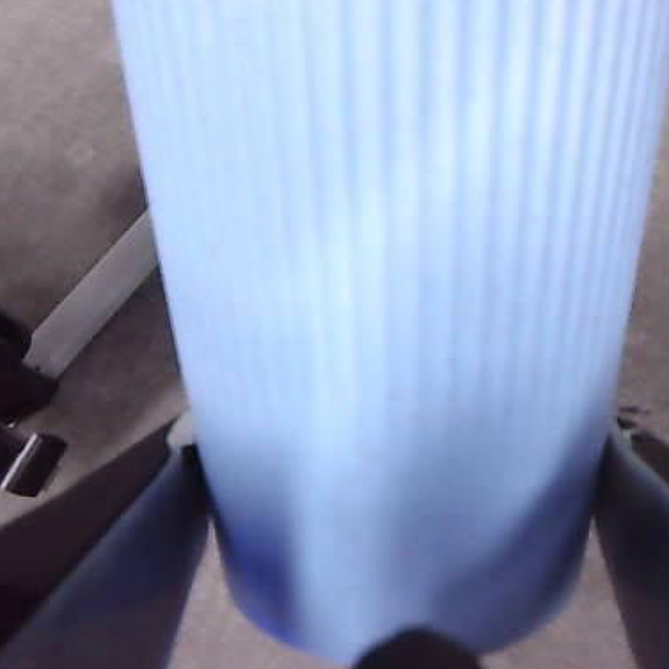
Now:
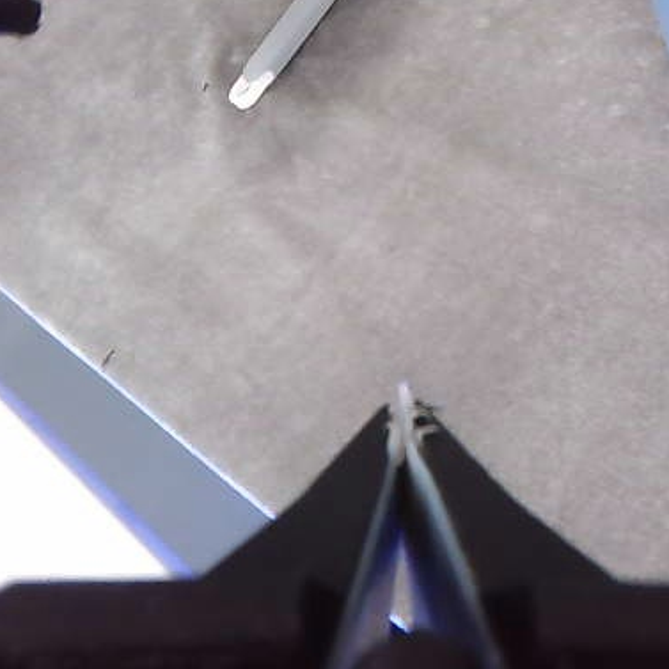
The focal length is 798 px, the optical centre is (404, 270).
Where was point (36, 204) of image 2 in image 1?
out of view
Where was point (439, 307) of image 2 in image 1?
out of view
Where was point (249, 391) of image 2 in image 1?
out of view
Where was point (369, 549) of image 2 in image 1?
on the gripper
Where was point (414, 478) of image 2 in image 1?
on the gripper
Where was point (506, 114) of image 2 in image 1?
hidden
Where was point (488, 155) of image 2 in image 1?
hidden
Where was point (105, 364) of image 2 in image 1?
out of view
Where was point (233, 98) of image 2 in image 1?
out of view
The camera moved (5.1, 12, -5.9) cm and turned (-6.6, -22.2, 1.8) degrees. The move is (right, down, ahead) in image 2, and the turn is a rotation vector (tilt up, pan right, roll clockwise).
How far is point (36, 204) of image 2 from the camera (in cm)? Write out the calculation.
In image 1: out of view, so can't triangulate
Estimated depth ≈ 44.7 cm
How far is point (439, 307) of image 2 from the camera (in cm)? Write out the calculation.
In image 1: out of view, so can't triangulate
Estimated depth ≈ 33.2 cm
